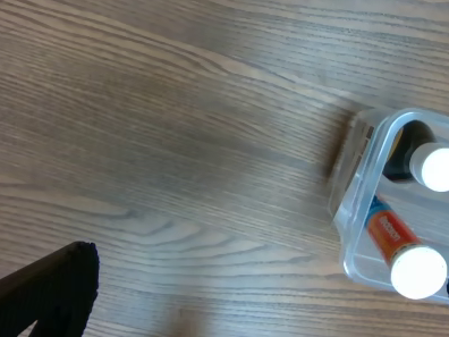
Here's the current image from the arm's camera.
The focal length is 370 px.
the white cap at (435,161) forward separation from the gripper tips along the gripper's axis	13.5 cm
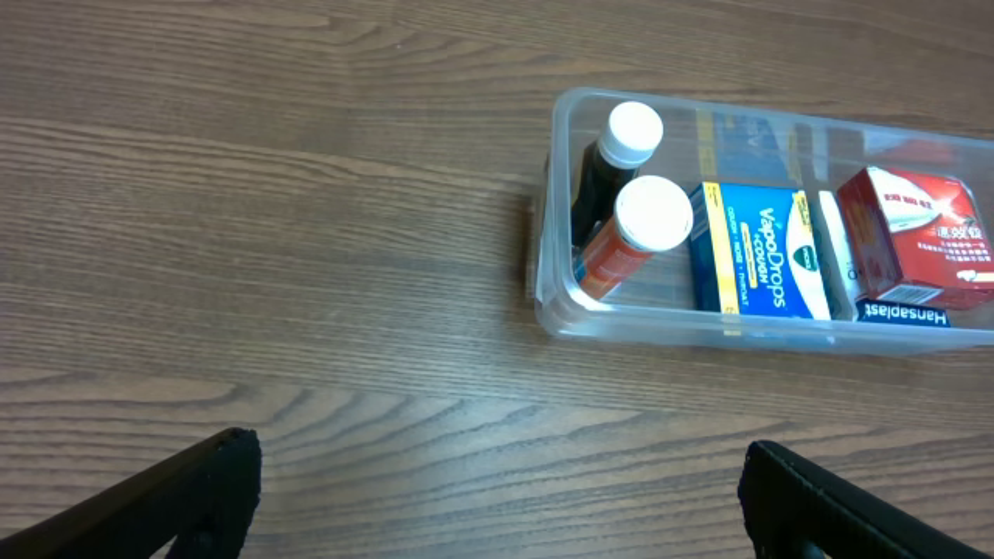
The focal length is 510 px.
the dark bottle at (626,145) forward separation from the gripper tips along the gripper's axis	19.0 cm
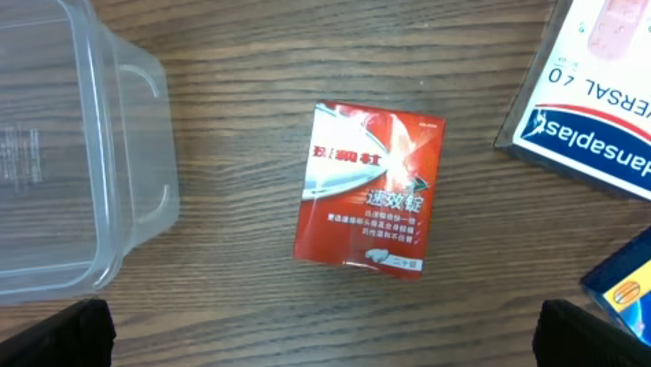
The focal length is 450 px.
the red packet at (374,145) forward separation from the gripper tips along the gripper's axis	14.8 cm
